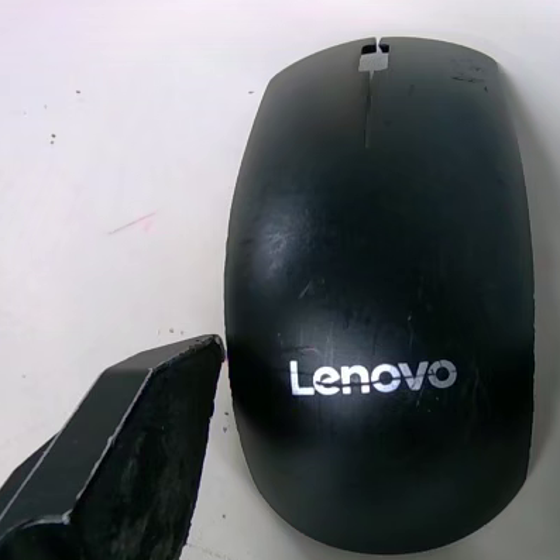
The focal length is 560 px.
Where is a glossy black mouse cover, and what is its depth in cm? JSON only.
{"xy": [380, 306], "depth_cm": 8.7}
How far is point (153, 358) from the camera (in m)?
0.084
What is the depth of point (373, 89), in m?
0.109
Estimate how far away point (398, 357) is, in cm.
8.5
